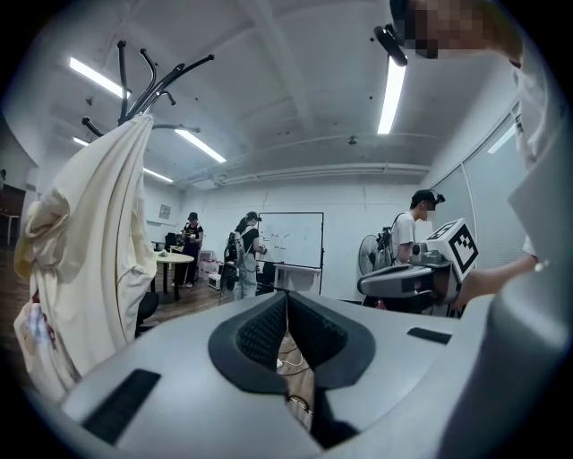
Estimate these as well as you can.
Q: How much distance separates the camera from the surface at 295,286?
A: About 2.86 meters.
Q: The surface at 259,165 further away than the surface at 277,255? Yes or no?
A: Yes.
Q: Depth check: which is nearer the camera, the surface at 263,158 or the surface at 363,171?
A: The surface at 363,171.
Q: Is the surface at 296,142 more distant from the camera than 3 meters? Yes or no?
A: No.
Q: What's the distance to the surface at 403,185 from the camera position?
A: About 2.43 meters.
